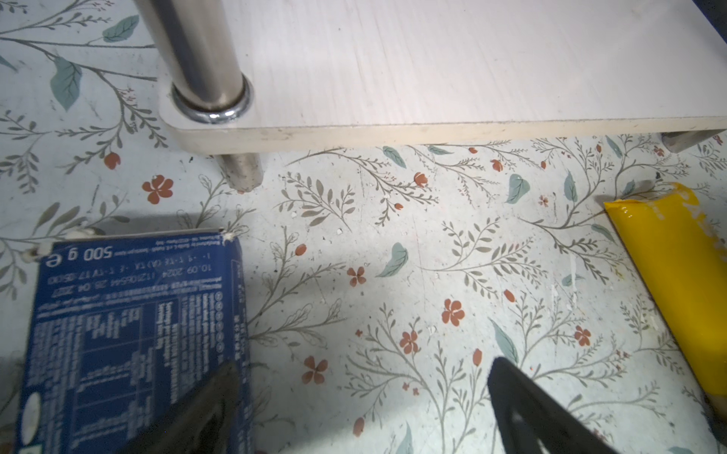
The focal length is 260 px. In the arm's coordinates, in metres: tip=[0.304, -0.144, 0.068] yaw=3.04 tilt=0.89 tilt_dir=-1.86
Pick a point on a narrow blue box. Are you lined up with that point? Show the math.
Narrow blue box: at (137, 322)
Going straight down, the gripper lands at: (341, 360)
Error right in the picture: about -0.088 m
Error up in the picture: about 0.015 m
Picture right, in the arm's axes = (cos(yaw), sin(yaw)) = (cos(3.04), sin(3.04)) = (-0.995, 0.101)
Picture up, in the arm's axes = (-sin(yaw), cos(yaw)) = (-0.101, -0.995)
Move = error right * picture right + error up * picture up = -0.088 * (-0.995, 0.101) + 0.015 * (-0.101, -0.995) = (0.086, -0.024) m
Target = tip + move = (0.304, -0.144) + (0.086, -0.024) = (0.390, -0.168) m
Distance to move = sqrt(0.086^2 + (-0.024)^2) = 0.089 m
Lined up (within 0.02 m)? 0.089 >= 0.02, so no
